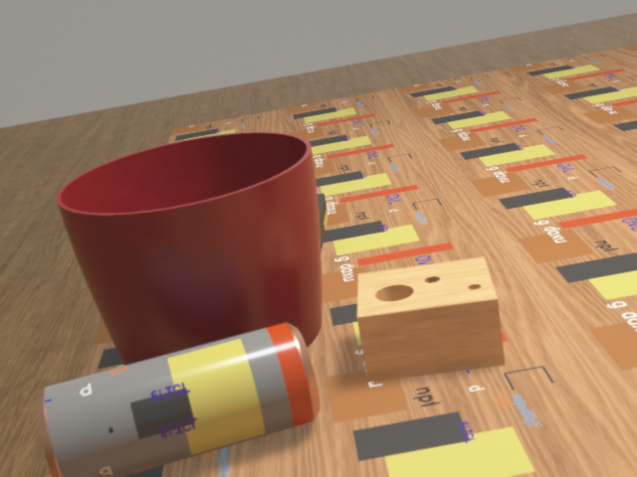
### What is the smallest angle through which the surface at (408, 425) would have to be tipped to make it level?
approx. 0 degrees

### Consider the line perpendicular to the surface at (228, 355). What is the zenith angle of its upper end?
approx. 21 degrees

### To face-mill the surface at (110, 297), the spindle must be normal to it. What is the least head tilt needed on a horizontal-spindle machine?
approx. 7 degrees

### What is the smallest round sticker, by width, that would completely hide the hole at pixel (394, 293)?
approx. 2.2 centimetres

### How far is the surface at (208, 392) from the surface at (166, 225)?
approx. 9.6 centimetres

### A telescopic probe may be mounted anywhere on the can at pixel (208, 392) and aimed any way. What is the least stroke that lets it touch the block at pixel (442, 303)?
approx. 3.5 centimetres

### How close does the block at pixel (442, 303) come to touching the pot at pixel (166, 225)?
approx. 2.6 centimetres

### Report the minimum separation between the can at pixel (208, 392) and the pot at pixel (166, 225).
approx. 2.6 centimetres

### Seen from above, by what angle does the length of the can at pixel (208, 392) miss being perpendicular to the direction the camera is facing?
approx. 15 degrees

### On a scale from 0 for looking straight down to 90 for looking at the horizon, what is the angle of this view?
approx. 70 degrees

